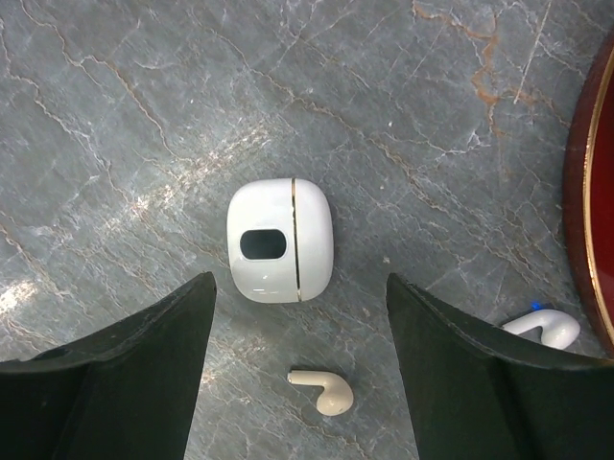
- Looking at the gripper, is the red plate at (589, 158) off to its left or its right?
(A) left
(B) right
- B
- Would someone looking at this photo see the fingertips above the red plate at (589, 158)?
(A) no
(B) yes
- A
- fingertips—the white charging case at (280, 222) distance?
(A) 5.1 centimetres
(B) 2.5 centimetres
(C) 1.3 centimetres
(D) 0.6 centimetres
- B
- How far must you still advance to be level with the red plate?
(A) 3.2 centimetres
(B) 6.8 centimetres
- A
